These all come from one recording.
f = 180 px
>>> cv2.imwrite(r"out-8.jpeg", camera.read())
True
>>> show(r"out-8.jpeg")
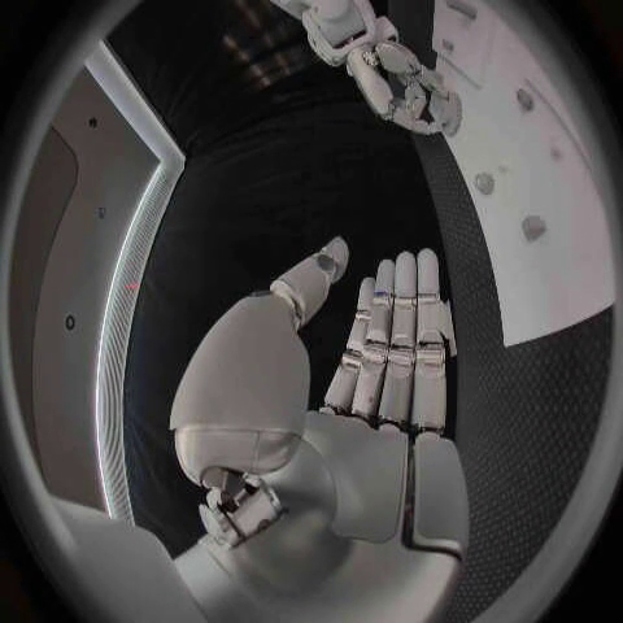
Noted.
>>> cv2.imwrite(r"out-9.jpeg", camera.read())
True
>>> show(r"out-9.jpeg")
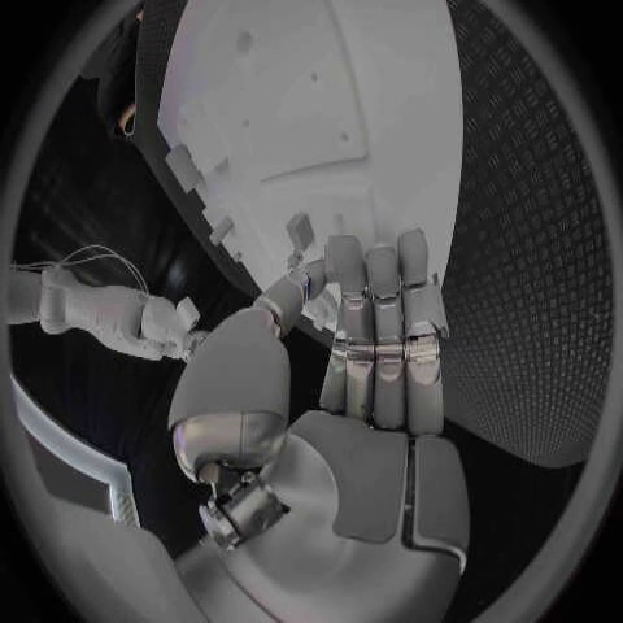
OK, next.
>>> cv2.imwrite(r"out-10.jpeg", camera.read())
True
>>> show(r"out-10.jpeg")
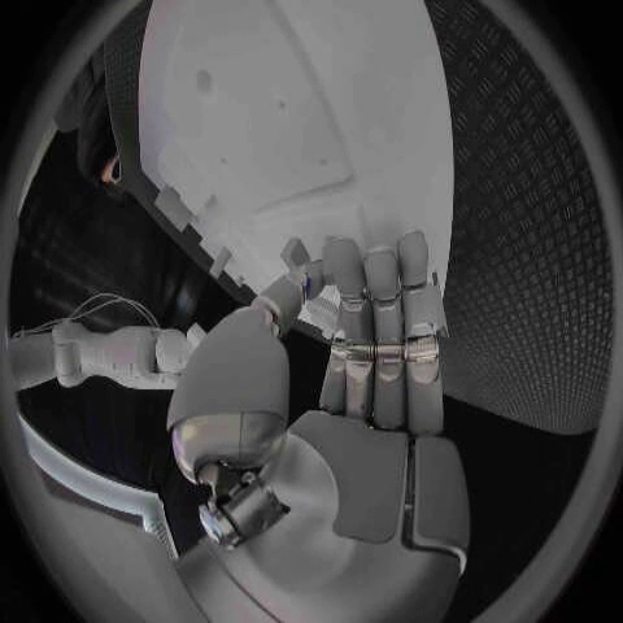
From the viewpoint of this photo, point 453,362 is one hundred seventy-six millimetres away.
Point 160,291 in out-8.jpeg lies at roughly eight hundred thirteen millimetres from the camera.
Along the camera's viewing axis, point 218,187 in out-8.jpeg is eight hundred eighty-eight millimetres out.
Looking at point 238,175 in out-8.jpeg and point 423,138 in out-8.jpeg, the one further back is point 238,175 in out-8.jpeg.
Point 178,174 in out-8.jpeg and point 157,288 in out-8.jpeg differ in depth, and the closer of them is point 157,288 in out-8.jpeg.
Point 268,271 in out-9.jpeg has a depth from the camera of three hundred three millimetres.
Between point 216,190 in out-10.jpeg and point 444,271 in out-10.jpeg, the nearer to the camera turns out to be point 444,271 in out-10.jpeg.
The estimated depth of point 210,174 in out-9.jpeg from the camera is one hundred eighty-seven millimetres.
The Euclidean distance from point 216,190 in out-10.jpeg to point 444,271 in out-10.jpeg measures two hundred six millimetres.
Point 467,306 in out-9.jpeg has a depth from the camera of one hundred six millimetres.
